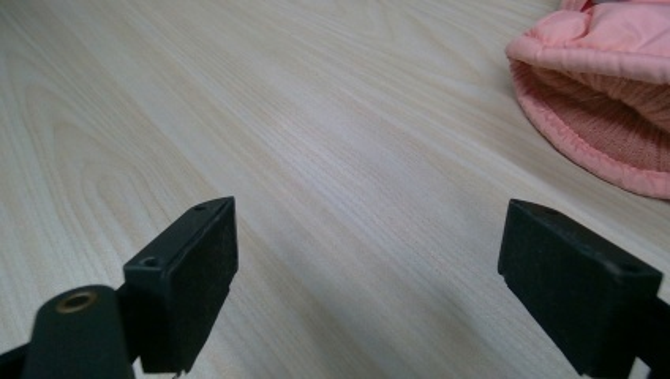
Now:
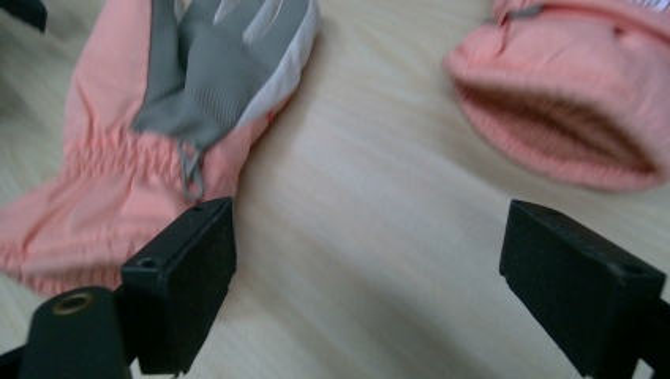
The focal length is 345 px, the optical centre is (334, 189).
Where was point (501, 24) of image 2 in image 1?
[582, 9]
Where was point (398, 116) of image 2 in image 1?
[449, 105]
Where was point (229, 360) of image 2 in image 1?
[231, 352]
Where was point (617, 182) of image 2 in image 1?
out of view
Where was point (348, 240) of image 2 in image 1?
[384, 230]
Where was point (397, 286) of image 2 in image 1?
[439, 288]
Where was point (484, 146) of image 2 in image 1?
[544, 146]
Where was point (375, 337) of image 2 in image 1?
[410, 345]
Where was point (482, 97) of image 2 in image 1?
[548, 91]
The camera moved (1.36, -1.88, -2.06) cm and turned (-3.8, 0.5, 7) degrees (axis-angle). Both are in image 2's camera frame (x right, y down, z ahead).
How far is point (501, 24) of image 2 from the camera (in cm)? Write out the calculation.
Same point in image 1: (582, 9)
Lens distortion: small
Corrected for the turn = (582, 9) rotated by (3.8, -0.5, -7) degrees = (562, -50)
Parallax in y = -50 − 24 = -74 px
Pixels from centre = -50 − 189 = -239 px
Depth = (focal length × move down − pixels from centre × move ahead) / parallax = (345 × (-1.88) − (-239) × (-2.06)) / (-74) = (-648.6 − 492.34) / (-74) = -1140.94 / (-74) = 15.4 cm
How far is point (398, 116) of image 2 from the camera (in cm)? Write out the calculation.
Same point in image 1: (449, 105)
Lens distortion: small
Corrected for the turn = (449, 105) rotated by (3.8, -0.5, -7) degrees = (435, 67)
Parallax in y = 67 − 116 = -49 px
Pixels from centre = 67 − 189 = -122 px
Depth = (focal length × move down − pixels from centre × move ahead) / parallax = (345 × (-1.88) − (-122) × (-2.06)) / (-49) = (-648.6 − 251.32) / (-49) = -899.92 / (-49) = 18.4 cm
